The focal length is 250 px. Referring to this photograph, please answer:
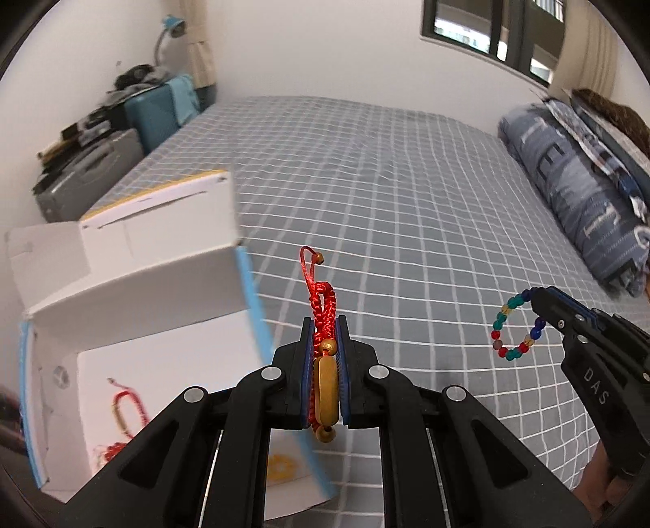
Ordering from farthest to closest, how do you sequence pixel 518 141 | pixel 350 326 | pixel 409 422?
pixel 518 141 → pixel 350 326 → pixel 409 422

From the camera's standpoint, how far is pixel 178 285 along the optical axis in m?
0.233

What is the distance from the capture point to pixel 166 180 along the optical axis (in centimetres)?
57.4

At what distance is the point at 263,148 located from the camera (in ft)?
2.298

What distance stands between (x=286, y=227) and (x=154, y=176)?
0.507m

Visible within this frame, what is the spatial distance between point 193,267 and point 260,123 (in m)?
0.813

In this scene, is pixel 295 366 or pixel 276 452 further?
pixel 276 452

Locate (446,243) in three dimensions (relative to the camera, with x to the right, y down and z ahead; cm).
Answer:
(23.9, -4.5, 44.4)

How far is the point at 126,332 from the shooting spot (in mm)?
249

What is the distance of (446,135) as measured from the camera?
812 mm

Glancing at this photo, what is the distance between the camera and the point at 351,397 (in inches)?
2.65

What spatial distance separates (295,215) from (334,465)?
0.415m

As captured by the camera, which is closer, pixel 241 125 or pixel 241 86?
pixel 241 125

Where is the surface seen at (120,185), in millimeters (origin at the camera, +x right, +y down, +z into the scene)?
(-641, -257, 561)

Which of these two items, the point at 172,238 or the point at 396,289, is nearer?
the point at 396,289

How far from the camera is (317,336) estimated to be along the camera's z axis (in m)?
0.105

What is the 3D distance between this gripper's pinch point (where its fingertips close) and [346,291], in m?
0.227

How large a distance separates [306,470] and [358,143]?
0.843 m

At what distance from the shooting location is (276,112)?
0.861 m

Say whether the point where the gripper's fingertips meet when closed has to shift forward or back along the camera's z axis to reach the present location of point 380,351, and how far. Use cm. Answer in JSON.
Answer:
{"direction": "forward", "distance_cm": 16.1}

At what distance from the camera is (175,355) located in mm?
263

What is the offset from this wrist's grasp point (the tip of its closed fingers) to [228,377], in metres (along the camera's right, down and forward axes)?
(-0.110, 0.094, 0.127)

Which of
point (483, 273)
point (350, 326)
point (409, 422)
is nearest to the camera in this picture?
point (409, 422)

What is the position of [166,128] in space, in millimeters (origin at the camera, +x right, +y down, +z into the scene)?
(-663, -583, 785)

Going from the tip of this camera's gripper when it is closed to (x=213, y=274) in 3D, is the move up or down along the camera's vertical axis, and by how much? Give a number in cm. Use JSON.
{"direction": "up", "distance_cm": 2.6}

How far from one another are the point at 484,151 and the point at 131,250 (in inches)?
46.06

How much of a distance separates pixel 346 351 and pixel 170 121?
1.162 m
